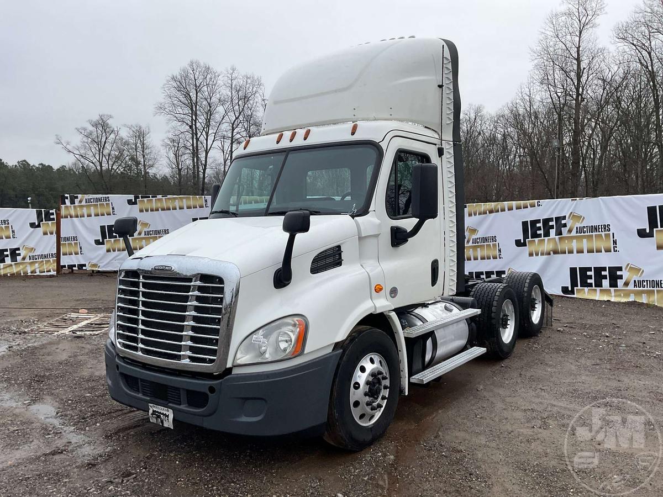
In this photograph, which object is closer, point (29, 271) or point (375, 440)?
point (375, 440)

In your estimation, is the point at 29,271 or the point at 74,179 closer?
the point at 29,271

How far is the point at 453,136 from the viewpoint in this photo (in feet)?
18.1

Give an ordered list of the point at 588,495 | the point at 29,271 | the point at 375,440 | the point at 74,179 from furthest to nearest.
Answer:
1. the point at 74,179
2. the point at 29,271
3. the point at 375,440
4. the point at 588,495

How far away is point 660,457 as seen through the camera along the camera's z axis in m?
3.85

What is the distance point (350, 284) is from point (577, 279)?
9077 millimetres

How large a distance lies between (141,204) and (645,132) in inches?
1133

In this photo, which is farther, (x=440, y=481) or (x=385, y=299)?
(x=385, y=299)

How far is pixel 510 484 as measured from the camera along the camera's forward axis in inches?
138

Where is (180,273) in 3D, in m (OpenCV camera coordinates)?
(-1.09, 0.18, 3.45)

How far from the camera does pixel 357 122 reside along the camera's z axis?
4.59m

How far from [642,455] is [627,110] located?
3186 centimetres

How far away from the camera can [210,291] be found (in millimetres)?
3381

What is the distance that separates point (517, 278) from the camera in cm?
767

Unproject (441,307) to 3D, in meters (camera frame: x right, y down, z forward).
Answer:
(1.22, 0.65, 5.32)

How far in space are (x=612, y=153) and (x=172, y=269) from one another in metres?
34.0

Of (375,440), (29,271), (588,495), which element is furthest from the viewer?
(29,271)

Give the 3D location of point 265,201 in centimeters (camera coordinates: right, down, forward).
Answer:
(-63, -45, 459)

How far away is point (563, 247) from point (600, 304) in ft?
5.08

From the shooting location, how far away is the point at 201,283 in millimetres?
3402

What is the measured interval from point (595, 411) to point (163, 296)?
169 inches

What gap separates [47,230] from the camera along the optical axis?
15961 millimetres

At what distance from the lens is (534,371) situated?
20.1 ft
